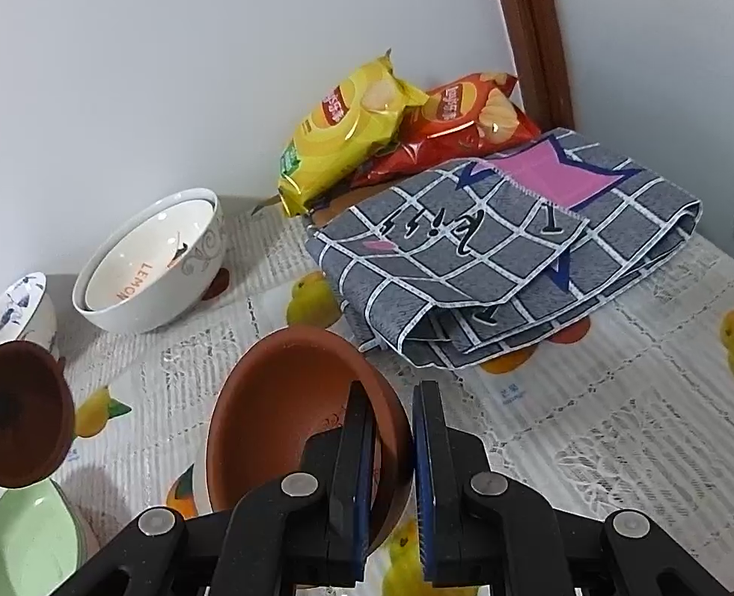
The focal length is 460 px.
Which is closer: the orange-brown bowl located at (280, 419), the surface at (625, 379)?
The nearer one is the orange-brown bowl located at (280, 419).
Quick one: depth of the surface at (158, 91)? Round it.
Around 45 cm.
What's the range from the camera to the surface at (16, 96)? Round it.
Estimated at 38 cm.
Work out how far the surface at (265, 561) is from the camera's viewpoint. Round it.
Estimated at 6 cm.
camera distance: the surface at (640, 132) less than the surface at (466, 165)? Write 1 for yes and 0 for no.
0
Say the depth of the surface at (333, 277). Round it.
It's roughly 33 cm from the lens.
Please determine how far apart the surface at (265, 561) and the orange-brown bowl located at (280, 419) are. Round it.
Straight line: 7 cm.
